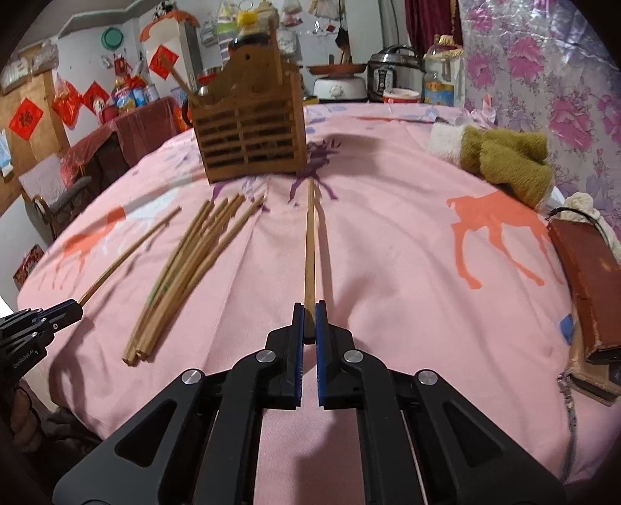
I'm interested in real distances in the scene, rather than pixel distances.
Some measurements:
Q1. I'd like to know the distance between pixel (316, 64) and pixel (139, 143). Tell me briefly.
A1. Estimated: 1807 mm.

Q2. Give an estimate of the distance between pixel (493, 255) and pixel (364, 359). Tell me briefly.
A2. I'd say 162 mm.

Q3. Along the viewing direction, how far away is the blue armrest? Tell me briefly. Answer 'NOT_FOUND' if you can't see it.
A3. NOT_FOUND

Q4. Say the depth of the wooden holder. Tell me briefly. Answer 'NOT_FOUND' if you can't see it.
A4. Estimated at 277 mm.

